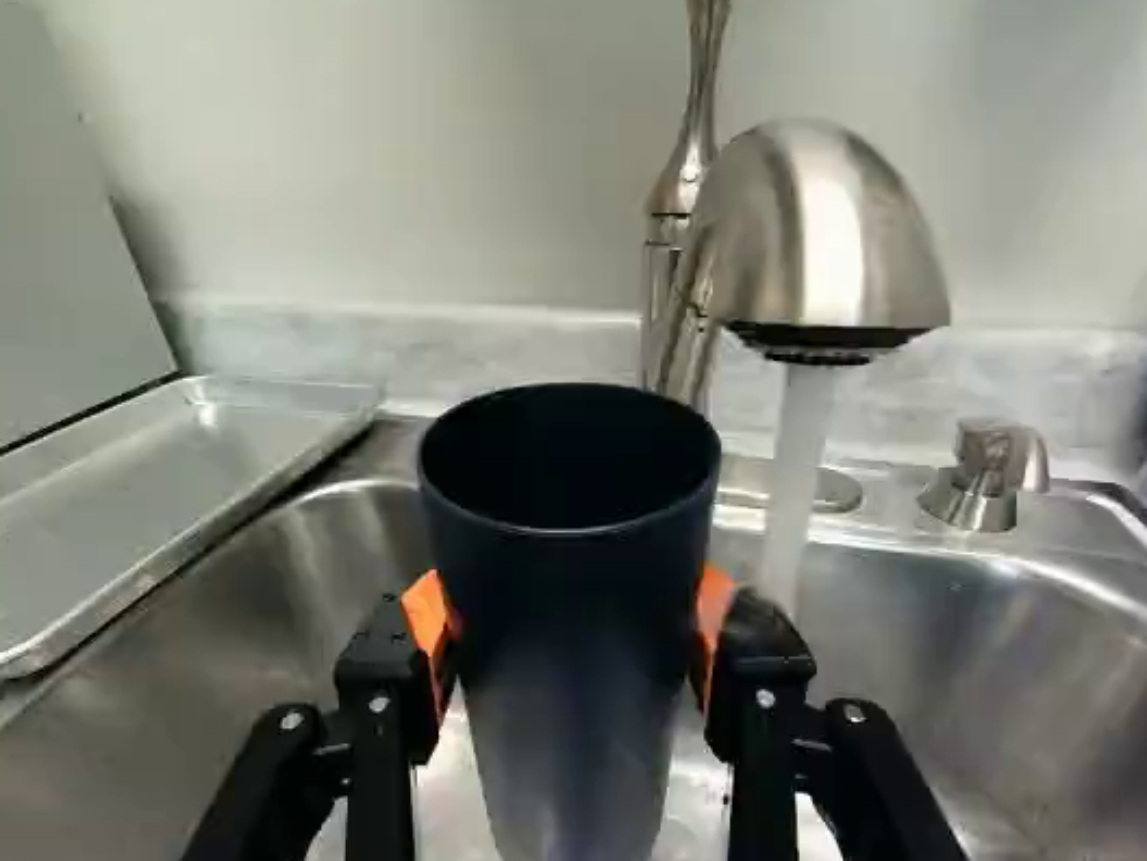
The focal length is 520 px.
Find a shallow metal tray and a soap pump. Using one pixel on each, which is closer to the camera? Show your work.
Shallow metal tray: at (114, 512), depth ≈ 36.0 cm
Soap pump: at (985, 475), depth ≈ 31.3 cm
Comparison: 31.3 < 36.0
Answer: soap pump
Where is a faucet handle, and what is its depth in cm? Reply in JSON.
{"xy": [698, 101], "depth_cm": 26.3}
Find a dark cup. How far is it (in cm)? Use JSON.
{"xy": [578, 675], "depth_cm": 11.9}
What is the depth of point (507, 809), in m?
0.160
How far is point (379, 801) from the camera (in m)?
0.102
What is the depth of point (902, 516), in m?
0.329
